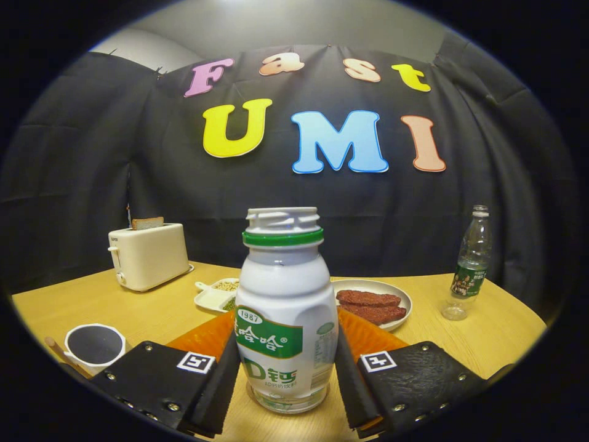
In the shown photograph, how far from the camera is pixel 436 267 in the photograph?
61.1 centimetres

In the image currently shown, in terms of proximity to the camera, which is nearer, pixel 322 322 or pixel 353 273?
pixel 322 322

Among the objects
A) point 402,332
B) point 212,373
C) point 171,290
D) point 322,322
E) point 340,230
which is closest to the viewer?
point 212,373

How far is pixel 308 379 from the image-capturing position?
81mm

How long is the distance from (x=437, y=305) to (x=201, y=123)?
1.015 meters

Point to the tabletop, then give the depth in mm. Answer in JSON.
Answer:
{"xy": [149, 307], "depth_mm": 286}

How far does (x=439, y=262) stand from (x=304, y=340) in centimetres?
76.8

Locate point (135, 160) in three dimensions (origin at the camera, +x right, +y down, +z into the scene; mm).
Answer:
(-760, -345, 709)

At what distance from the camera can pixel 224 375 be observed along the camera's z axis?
58mm

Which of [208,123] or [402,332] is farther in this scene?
[208,123]

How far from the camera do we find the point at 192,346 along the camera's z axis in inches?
2.93

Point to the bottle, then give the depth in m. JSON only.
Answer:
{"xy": [285, 313], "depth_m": 0.078}

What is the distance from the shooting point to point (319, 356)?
8.3 centimetres

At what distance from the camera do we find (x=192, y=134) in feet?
2.254

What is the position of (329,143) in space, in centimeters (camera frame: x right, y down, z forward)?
(12.0, -30.1, 63.4)

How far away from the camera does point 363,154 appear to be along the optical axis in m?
0.623

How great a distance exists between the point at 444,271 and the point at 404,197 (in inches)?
14.86

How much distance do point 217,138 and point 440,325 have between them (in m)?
0.903

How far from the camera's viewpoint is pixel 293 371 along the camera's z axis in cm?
7.7
